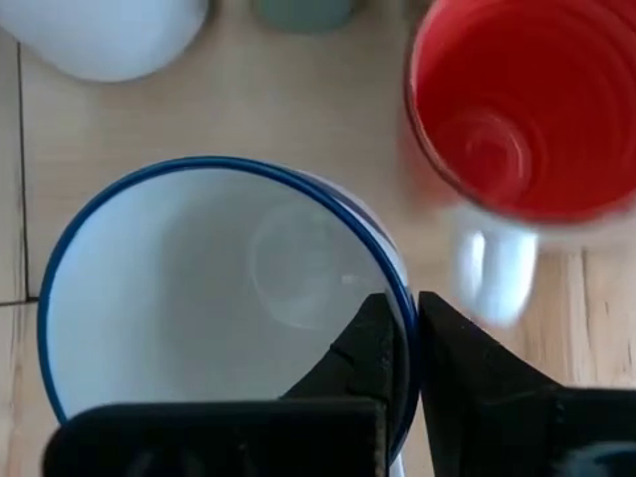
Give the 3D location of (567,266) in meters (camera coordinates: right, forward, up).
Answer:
(0.158, 0.257, -0.018)

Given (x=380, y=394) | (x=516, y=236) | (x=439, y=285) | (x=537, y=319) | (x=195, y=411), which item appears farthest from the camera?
(x=537, y=319)

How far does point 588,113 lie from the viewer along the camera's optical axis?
155 mm

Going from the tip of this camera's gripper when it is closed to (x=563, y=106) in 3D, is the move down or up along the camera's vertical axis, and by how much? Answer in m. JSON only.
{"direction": "up", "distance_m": 0.073}

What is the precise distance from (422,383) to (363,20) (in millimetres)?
209

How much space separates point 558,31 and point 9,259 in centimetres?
32.5

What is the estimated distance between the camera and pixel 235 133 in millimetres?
236

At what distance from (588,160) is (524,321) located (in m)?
0.134

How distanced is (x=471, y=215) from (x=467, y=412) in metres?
0.082

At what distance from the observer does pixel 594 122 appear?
6.00 inches

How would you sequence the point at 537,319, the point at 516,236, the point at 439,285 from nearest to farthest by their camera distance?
the point at 516,236
the point at 439,285
the point at 537,319

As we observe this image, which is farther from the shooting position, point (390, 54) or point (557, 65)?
point (390, 54)

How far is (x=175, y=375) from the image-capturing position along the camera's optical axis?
12.9 centimetres

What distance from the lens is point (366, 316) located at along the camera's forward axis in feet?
0.296

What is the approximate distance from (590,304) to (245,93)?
0.241 meters

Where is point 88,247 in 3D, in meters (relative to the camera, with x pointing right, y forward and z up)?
(-0.057, 0.113, -0.002)

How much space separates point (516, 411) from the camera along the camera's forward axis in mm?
47

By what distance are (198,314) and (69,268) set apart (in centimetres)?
3.8

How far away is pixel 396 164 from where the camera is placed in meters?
0.227

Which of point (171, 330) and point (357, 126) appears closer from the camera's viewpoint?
point (171, 330)

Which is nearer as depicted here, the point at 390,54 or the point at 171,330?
the point at 171,330

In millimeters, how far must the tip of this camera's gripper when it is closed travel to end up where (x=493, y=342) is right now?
33

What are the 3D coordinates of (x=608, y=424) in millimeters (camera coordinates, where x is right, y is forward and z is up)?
(24, 34, -16)

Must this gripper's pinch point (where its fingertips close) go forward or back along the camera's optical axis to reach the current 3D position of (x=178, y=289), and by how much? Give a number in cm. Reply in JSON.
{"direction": "forward", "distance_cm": 2.5}

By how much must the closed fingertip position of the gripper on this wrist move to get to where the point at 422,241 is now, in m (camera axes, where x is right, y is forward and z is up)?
(0.033, 0.116, 0.017)

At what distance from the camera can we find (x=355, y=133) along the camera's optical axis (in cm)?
23.0

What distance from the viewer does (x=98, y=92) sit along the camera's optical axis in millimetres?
244
